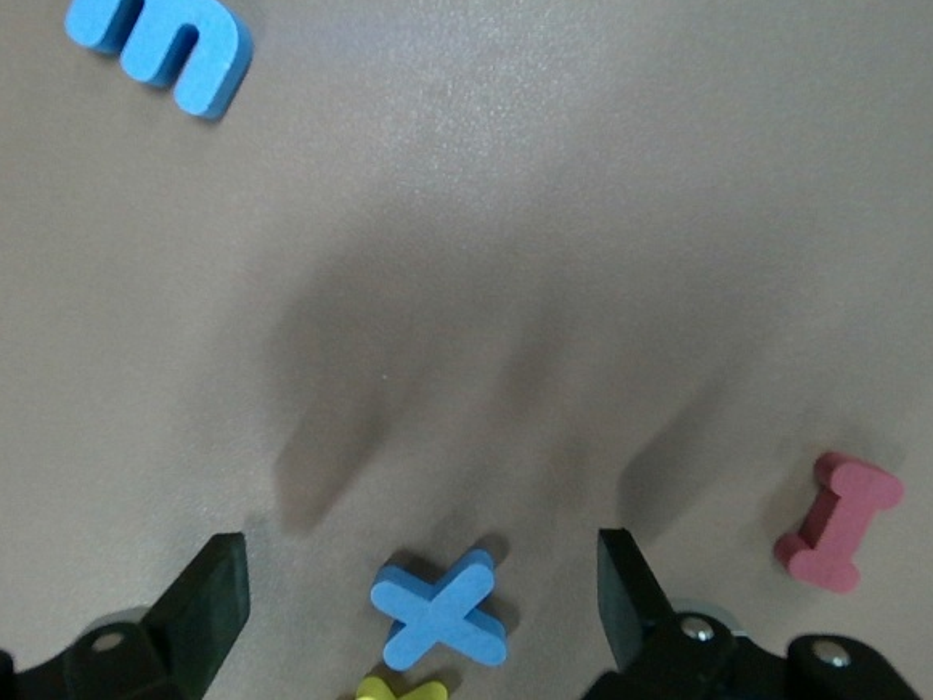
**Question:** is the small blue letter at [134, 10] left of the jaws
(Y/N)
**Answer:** Y.

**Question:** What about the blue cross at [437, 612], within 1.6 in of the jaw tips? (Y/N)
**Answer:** Y.

